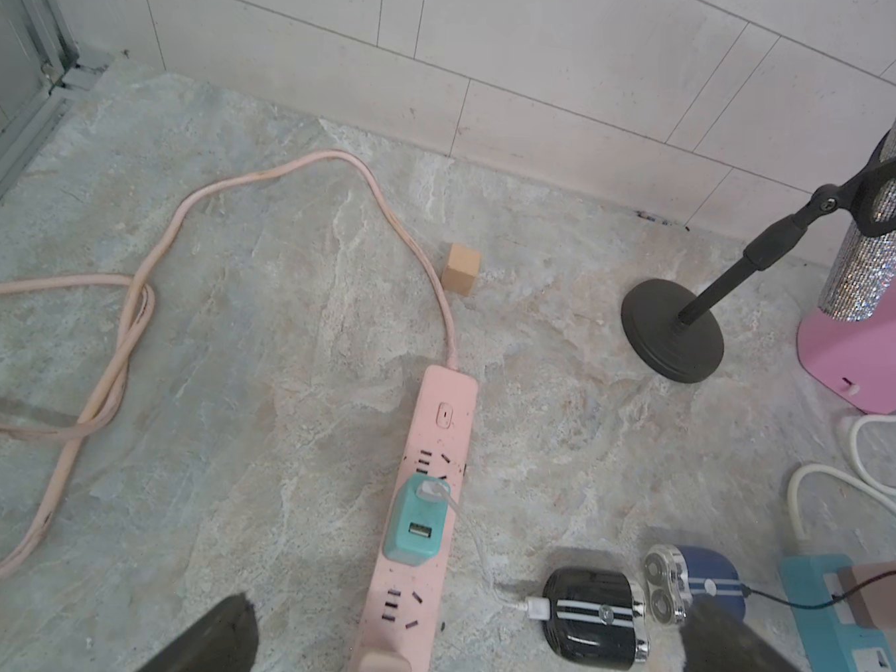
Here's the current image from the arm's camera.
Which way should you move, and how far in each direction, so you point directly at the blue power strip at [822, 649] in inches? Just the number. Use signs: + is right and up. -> 10.6, -9.8
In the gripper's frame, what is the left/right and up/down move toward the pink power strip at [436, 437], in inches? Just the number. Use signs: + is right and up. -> -0.9, -4.2
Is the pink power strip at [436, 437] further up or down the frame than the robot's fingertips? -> up
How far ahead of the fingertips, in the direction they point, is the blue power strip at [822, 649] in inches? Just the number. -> 5.7
